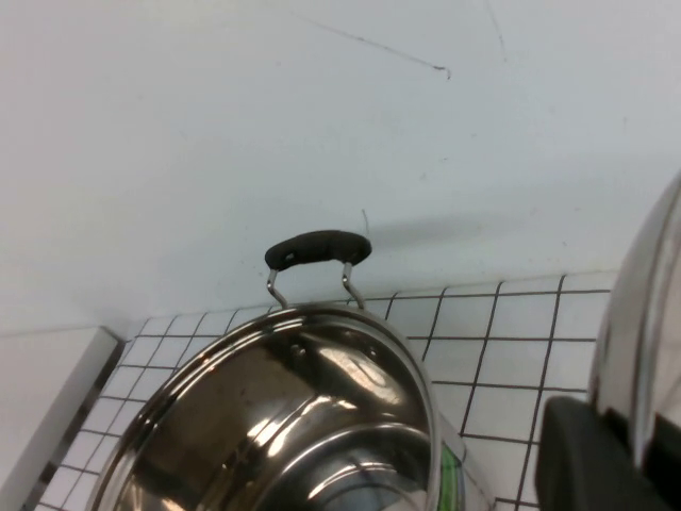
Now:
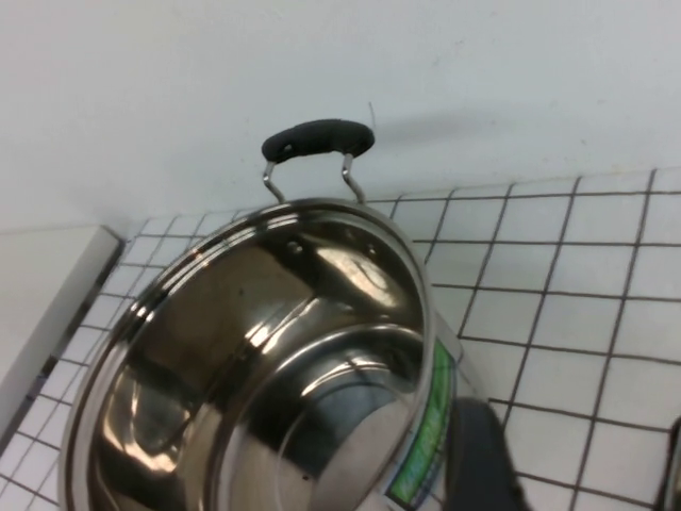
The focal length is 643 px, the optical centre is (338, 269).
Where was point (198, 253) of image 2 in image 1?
[205, 358]
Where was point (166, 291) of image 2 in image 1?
[173, 396]
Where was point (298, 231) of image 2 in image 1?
[300, 332]
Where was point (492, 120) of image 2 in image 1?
[479, 225]
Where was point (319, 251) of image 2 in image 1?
[320, 351]
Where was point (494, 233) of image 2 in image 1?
[487, 330]
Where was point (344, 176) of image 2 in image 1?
[344, 283]
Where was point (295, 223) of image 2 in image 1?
[299, 326]
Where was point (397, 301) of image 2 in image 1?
[398, 399]
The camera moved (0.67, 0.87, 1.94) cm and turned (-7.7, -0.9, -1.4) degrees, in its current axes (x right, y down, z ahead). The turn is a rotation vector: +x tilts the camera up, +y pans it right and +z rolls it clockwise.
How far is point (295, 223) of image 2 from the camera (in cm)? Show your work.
Match in image 1: (299, 326)
Lens distortion: small
Corrected for the turn = (299, 326) rotated by (7.7, 0.9, 1.4) degrees = (309, 239)
Disparity in y = 239 - 223 = 16 px
Pixels from centre = 239 - 269 = -30 px
Depth = (focal length · move down - pixels from centre · move ahead) / disparity = (643 · 0.87 - (-30) · 1.94) / 16 = (559.41 - (-58.2)) / 16 = 617.61 / 16 = 38.6 cm
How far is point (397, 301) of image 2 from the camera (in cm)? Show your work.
Match in image 1: (398, 399)
Lens distortion: small
Corrected for the turn = (398, 399) rotated by (7.7, 0.9, 1.4) degrees = (405, 313)
Disparity in y = 313 - 301 = 12 px
Pixels from centre = 313 - 269 = 44 px
Depth = (focal length · move down - pixels from centre · move ahead) / disparity = (643 · 0.87 - 44 · 1.94) / 12 = (559.41 - 85.36) / 12 = 474.05 / 12 = 39.5 cm
